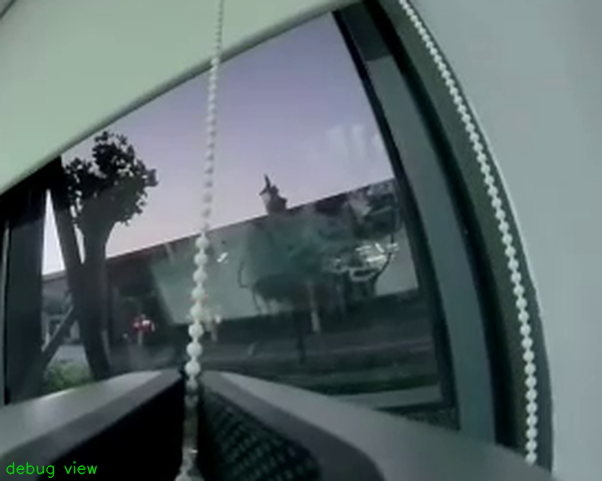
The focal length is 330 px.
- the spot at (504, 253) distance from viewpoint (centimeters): 26.8
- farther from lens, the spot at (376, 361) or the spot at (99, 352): spot at (99, 352)
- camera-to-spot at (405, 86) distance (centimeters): 33.8
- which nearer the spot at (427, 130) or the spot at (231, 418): spot at (231, 418)
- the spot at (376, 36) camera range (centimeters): 35.3
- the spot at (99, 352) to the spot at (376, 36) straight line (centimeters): 60.9
